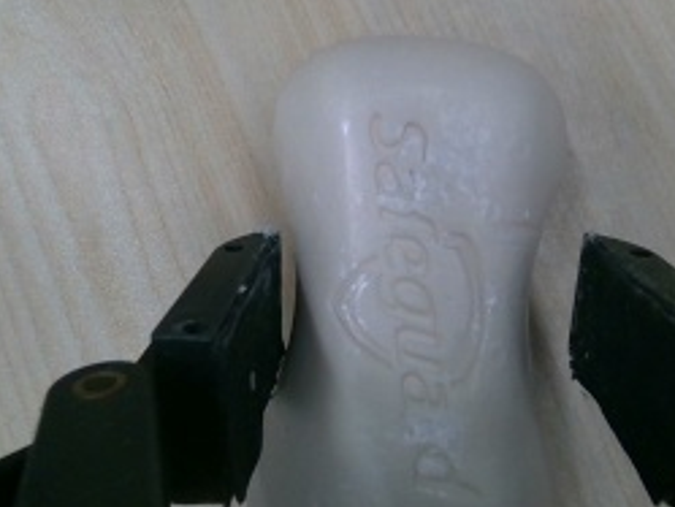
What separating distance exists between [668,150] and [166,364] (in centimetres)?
11.2

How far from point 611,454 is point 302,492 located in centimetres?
7.5

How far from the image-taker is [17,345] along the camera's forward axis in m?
0.122

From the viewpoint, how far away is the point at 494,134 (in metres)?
0.094

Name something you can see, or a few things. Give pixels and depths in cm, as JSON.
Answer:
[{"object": "white soap bar", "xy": [421, 313], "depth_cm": 7.6}]

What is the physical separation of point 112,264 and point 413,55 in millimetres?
73

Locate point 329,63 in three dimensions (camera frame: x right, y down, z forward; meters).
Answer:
(-0.001, -0.027, 0.083)

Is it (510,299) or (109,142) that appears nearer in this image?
(510,299)

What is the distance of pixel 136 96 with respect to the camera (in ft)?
0.408

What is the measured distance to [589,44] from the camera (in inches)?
4.89

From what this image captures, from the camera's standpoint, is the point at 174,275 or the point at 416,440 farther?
the point at 174,275

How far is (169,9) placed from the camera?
0.411ft

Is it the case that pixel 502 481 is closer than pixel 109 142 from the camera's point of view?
Yes

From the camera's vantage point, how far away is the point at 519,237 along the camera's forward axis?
0.258ft

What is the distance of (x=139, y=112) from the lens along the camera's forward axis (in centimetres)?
12.4

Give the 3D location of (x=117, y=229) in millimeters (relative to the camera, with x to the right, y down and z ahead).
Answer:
(-45, -5, 123)

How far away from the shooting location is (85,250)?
12.3cm

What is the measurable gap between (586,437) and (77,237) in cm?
11.2
